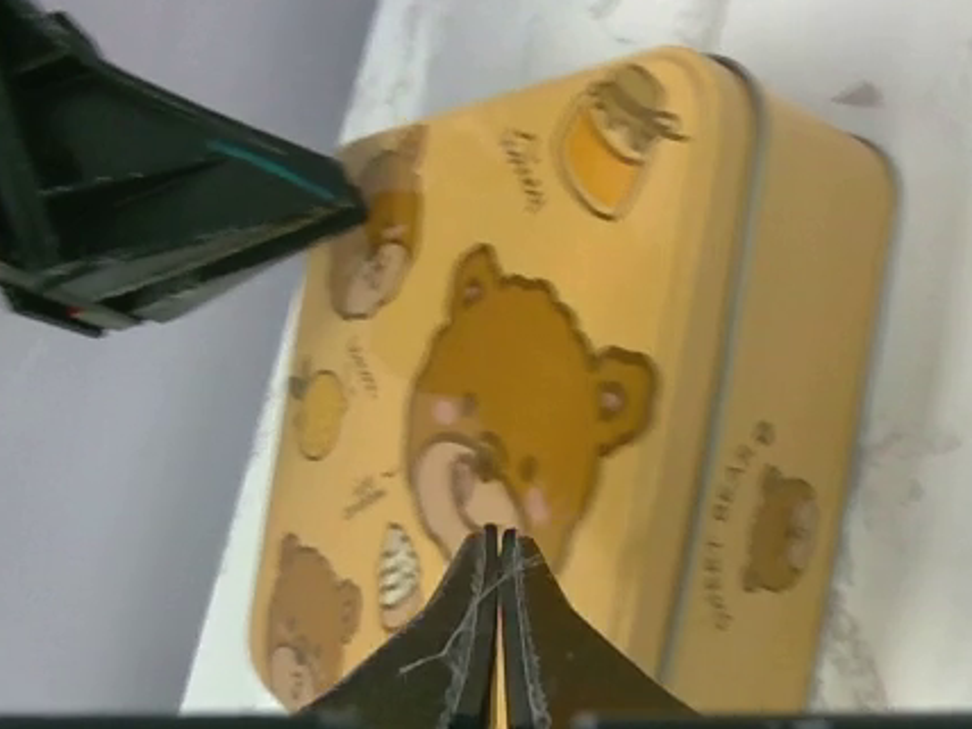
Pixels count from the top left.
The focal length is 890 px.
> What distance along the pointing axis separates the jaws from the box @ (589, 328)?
Around 5 cm forward.
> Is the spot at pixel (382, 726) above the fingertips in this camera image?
No.
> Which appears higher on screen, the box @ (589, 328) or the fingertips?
In the shot, the box @ (589, 328) appears higher than the fingertips.
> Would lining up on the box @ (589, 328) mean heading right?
yes
